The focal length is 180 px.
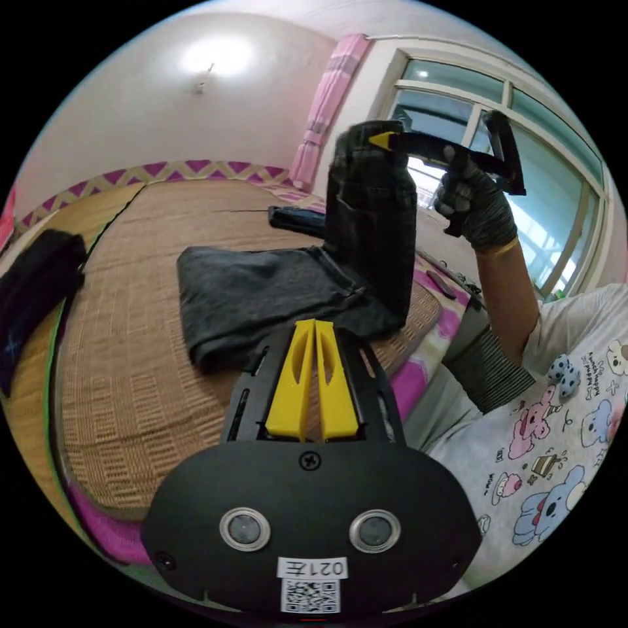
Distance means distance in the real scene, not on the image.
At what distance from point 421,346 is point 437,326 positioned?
144mm

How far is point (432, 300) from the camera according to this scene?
21.89 inches

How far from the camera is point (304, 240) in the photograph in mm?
573

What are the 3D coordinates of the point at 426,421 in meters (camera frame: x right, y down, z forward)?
(0.304, 0.287, 0.415)

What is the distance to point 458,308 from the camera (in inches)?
25.01

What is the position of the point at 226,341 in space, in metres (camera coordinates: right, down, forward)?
(-0.113, 0.028, 0.210)

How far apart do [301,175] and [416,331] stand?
6.417 feet

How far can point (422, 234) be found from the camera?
1110mm

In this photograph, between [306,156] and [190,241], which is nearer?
[190,241]

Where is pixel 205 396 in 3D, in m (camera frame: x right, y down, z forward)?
(-0.126, 0.088, 0.174)

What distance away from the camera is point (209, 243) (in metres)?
0.404

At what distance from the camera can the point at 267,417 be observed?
66 millimetres

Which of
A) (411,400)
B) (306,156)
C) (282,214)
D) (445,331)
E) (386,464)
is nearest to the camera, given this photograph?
(386,464)

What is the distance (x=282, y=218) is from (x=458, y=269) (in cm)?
112.8

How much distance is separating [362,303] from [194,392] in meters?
0.307

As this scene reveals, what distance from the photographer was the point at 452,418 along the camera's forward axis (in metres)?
0.415

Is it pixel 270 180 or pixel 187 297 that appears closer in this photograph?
pixel 187 297

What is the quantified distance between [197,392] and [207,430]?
0.149 feet

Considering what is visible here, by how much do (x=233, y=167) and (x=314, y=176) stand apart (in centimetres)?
84.5

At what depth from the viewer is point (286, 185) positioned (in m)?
1.820

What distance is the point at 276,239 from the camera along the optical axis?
522 mm

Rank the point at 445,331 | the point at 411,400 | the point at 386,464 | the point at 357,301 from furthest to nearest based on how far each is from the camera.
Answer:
1. the point at 445,331
2. the point at 357,301
3. the point at 411,400
4. the point at 386,464

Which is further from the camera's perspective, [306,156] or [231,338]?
[306,156]
